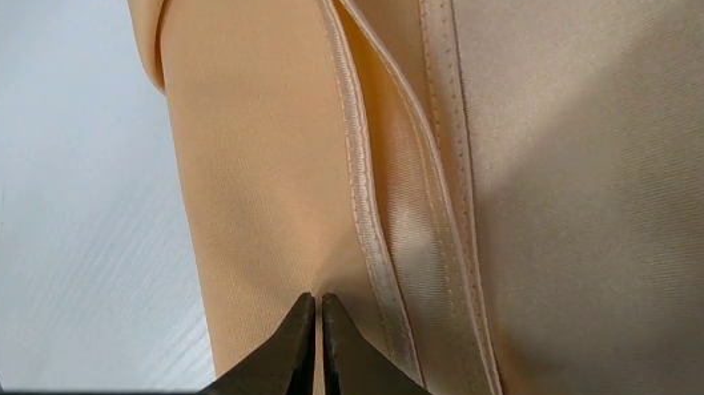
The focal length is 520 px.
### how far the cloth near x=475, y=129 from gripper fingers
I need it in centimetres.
The straight-line distance between the gripper tips and the cloth near x=475, y=129 is 6.5cm.

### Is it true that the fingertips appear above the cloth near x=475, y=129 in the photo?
No.

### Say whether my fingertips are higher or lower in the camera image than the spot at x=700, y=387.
In the camera image, the fingertips appear higher than the spot at x=700, y=387.

